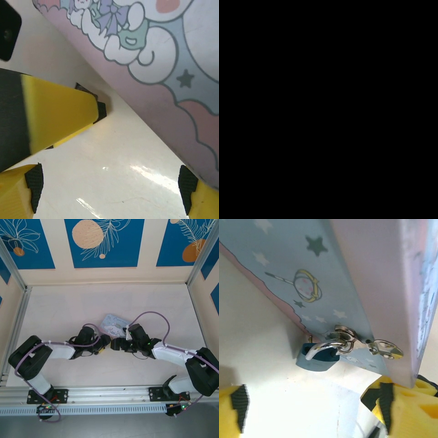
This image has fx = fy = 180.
Q1. Determine if the end effector, advanced 0.04 m along its pointing direction, would still be short of the padlock @ (316, 359). Answer yes or no.
A1. No

Q2. how much left or right till im lined up with the metal hasp @ (364, 346)
A2. Right 0.03 m

Q3. Which direction along the image's vertical axis must the gripper shift to point at the metal hasp @ (364, 346)?
A3. Up

